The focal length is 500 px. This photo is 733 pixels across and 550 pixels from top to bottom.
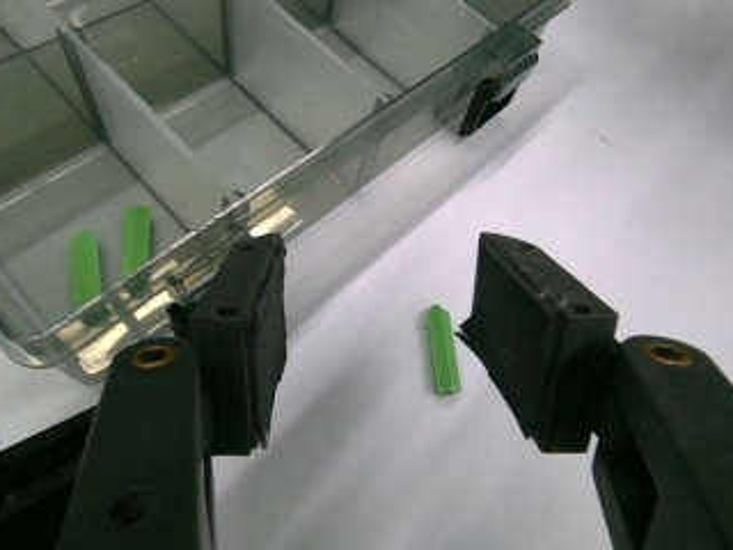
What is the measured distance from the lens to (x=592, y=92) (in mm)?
210

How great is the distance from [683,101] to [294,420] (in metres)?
0.214

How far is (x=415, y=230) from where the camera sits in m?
0.163

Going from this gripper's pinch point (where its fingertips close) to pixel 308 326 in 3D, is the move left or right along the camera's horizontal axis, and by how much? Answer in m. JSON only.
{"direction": "left", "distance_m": 0.022}

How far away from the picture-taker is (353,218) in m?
0.160

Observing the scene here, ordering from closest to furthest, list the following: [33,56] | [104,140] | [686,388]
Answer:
[686,388]
[33,56]
[104,140]

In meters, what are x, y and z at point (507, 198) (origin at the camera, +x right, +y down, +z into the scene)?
(0.049, -0.027, 0.176)

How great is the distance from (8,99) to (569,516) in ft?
0.585

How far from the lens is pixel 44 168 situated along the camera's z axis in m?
0.142

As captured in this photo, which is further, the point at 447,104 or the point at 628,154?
the point at 628,154

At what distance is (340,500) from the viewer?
0.123 m

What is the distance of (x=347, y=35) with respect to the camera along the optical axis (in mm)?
191

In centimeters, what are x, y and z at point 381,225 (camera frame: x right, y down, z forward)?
(0.5, -1.6, 16.1)

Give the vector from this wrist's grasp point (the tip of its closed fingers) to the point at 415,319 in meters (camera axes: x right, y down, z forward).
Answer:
(0.009, 0.006, 0.035)

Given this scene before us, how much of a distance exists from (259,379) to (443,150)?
0.128m

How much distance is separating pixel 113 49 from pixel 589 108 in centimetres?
17.6

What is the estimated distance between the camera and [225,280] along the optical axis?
0.080m

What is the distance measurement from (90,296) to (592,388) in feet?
0.391

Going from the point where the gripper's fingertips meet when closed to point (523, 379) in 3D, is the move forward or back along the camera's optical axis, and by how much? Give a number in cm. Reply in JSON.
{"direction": "back", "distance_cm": 3.2}

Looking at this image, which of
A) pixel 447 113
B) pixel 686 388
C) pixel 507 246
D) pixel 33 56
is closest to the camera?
pixel 686 388

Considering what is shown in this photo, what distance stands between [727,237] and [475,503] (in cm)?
14.3

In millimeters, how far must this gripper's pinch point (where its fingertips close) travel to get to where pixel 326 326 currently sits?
34

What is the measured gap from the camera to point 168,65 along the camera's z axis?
0.486ft

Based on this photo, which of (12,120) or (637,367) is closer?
(637,367)

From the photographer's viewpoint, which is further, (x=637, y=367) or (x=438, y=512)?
(x=438, y=512)

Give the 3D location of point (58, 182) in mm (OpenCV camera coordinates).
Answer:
(-91, -28, 143)

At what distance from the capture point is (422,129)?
0.541ft
